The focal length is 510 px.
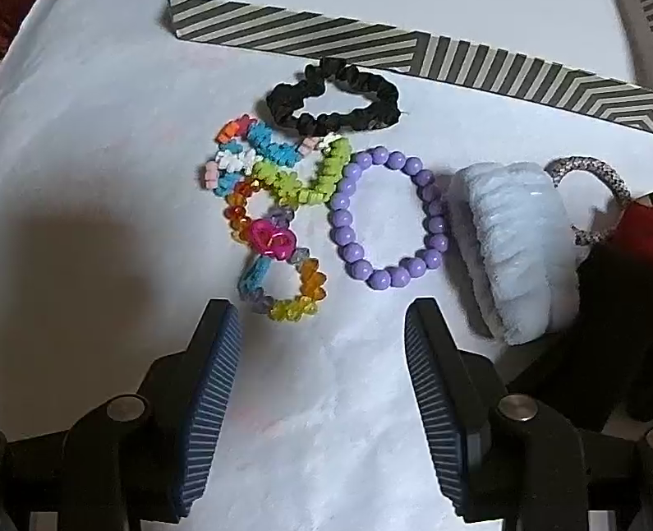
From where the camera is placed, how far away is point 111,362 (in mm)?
214

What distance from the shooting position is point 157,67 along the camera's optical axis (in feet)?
0.898

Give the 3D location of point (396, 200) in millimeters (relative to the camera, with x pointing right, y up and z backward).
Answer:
(35, 32, -249)

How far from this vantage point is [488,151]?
26.3 cm

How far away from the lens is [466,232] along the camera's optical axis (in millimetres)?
228

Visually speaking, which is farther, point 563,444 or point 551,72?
point 551,72

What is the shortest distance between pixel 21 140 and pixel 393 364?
24.0cm

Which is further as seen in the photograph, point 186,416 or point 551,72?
point 551,72

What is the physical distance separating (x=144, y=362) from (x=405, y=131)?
0.584ft

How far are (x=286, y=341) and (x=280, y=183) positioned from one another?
74mm

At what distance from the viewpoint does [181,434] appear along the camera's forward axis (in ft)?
0.253

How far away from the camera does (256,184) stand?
24.4cm

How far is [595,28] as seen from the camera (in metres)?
0.307

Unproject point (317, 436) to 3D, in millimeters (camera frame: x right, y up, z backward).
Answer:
(-4, -74, -208)

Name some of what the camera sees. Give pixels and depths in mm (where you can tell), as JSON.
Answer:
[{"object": "purple bead bracelet", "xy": [390, 226]}, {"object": "striped tray", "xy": [406, 49], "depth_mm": 257}, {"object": "black scrunchie", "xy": [333, 107]}, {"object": "white table", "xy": [78, 371], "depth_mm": 211}]

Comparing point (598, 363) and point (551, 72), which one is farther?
point (551, 72)

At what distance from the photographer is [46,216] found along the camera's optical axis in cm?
23.7

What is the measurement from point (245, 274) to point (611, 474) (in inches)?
7.13
